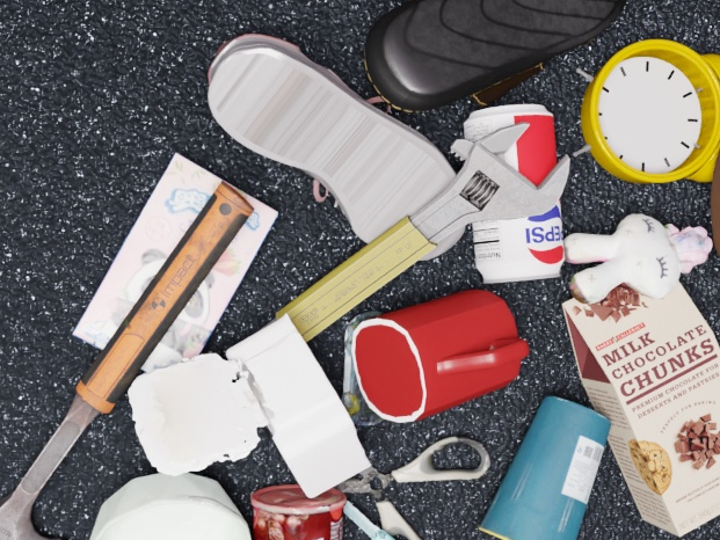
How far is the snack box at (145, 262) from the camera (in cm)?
79.1
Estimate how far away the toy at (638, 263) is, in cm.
84.5
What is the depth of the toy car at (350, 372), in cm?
83.1
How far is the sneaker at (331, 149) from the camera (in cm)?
79.5
